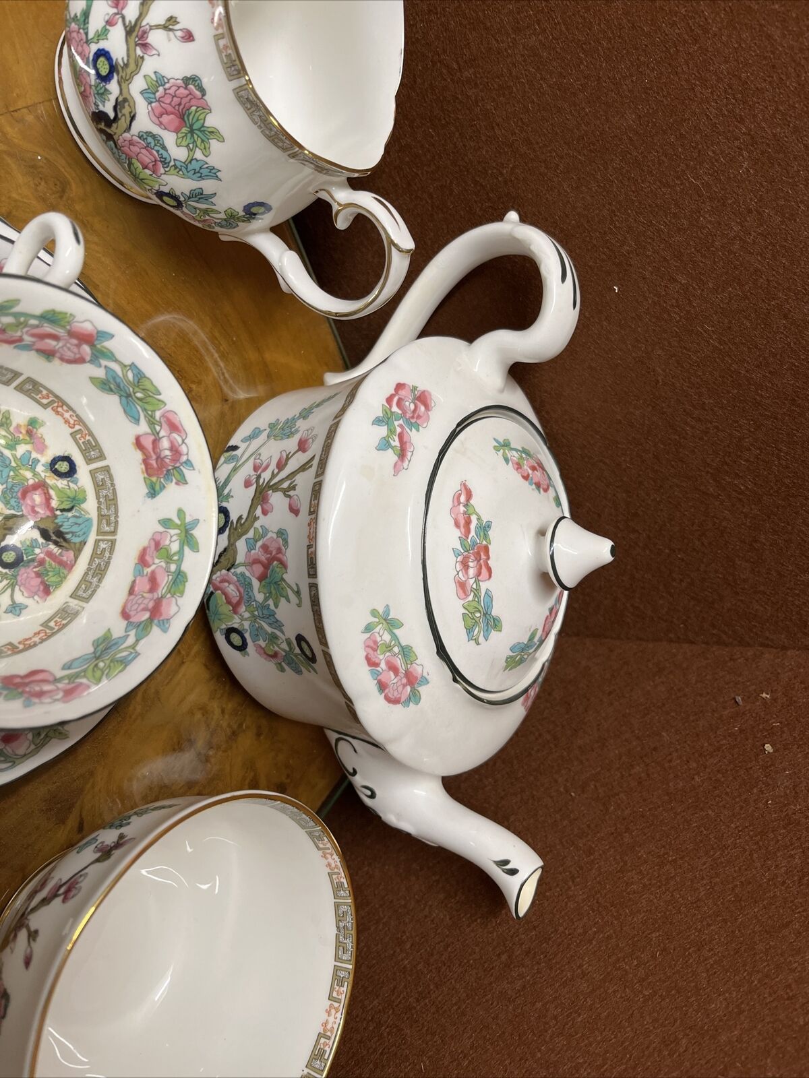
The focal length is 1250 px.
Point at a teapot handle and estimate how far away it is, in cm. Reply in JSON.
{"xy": [499, 339], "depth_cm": 34.6}
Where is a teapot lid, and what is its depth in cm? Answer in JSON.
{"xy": [493, 552], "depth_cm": 33.6}
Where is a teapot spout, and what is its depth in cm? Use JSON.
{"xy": [438, 818], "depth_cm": 34.8}
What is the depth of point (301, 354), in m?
0.41
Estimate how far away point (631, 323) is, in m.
0.39
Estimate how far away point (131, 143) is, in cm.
31.8
